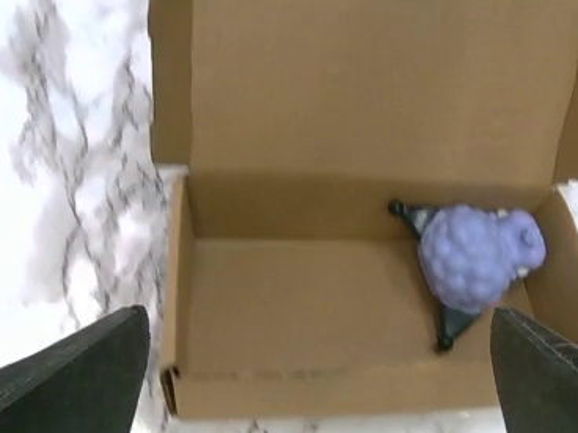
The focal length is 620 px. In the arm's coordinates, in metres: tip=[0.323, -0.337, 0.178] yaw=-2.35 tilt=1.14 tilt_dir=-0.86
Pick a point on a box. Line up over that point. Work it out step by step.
Box: pixel (355, 57)
Going straight down, the gripper lands at: (280, 364)
Offset right in the image: about 0.025 m
Offset up in the image: about 0.121 m
Image right, in the arm's axes = (cos(yaw), sin(yaw)) = (cos(-2.35), sin(-2.35)) = (-0.703, -0.711)
Image up, in the arm's axes = (-sin(yaw), cos(yaw)) = (0.711, -0.703)
Move = offset right * image right + offset up * image up = 0.025 * (-0.703, -0.711) + 0.121 * (0.711, -0.703) = (0.068, -0.103) m
Target = tip + move = (0.323, -0.337) + (0.068, -0.103) = (0.391, -0.440) m
Length of the move = sqrt(0.068^2 + (-0.103)^2) = 0.123 m
Lined up before the move (within 0.02 m)? 0.123 >= 0.02, so no
